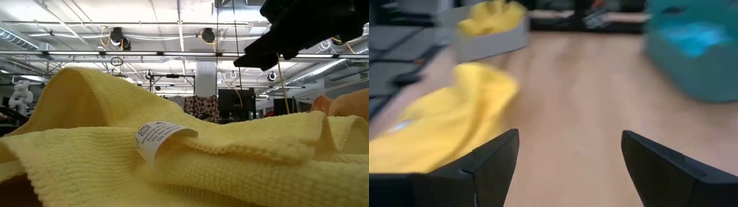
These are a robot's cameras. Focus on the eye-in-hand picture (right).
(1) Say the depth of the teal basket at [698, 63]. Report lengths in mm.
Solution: 316 mm, roughly.
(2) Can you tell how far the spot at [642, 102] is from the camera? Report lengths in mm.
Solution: Roughly 348 mm.
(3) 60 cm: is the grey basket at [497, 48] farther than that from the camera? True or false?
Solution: False.
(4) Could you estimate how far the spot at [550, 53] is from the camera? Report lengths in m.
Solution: Its depth is about 0.474 m.
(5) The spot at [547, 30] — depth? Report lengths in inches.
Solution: It's about 22.5 in away.
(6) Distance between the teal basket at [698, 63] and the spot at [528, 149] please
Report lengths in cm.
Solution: Looks like 31.6 cm.
